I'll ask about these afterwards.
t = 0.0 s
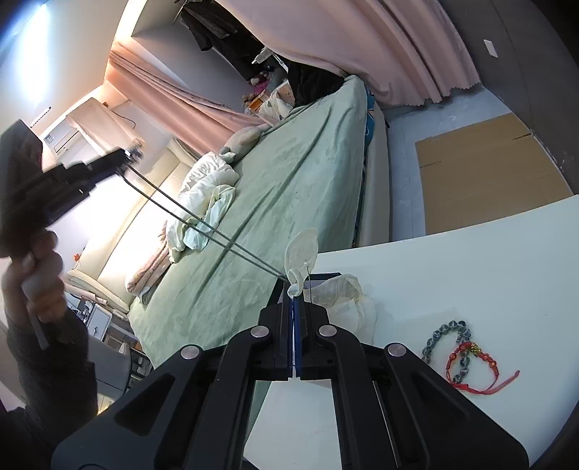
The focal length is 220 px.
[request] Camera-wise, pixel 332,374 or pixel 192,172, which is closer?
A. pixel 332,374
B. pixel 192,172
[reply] A
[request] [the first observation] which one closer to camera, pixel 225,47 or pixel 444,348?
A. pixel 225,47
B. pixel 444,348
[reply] B
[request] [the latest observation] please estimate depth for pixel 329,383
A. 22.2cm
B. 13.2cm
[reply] A
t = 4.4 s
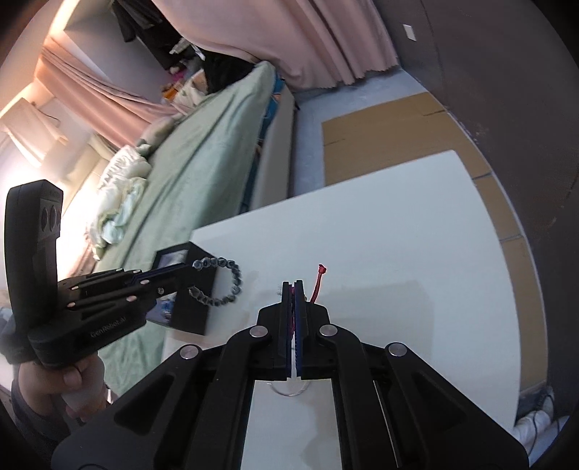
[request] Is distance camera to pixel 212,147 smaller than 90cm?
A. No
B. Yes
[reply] B
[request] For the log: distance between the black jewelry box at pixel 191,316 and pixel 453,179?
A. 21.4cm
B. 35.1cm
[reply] B
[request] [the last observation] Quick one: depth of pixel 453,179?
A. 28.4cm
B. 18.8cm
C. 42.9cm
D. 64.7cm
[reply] B
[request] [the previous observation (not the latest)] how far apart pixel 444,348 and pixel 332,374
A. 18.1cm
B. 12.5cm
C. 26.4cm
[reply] A
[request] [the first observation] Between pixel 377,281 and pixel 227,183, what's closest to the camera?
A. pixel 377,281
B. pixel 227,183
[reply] A
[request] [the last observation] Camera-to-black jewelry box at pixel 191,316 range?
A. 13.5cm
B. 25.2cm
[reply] B
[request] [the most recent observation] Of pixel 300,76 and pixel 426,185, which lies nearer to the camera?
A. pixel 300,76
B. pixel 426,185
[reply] B
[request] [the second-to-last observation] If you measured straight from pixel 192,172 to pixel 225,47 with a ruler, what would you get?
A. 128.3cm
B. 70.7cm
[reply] A
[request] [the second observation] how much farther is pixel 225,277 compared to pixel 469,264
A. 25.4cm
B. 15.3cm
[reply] B
